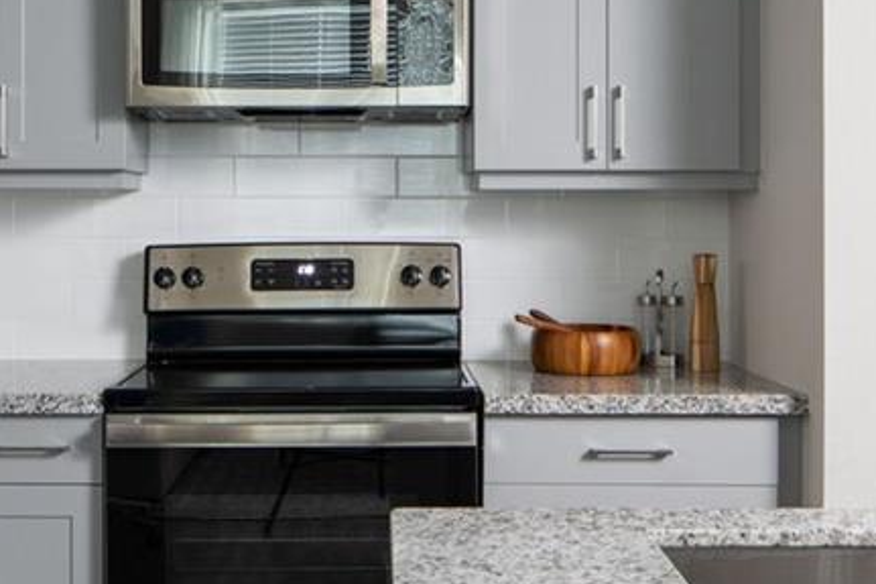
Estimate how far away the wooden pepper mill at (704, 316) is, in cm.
348.4
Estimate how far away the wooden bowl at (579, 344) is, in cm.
340.6
